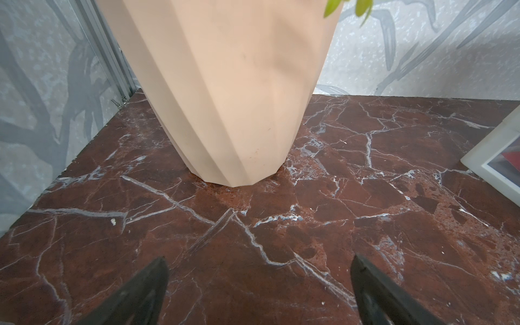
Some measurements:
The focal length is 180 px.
How far does the hand have to reach forward to get level with the flowerpot? Roughly is fine.
Answer: 60 millimetres
in gripper-cam coordinates, is the flowerpot an up move or a down move?
Answer: Up
Which way should the end effector shift to line up with the flowerpot, left or right?
Answer: Left
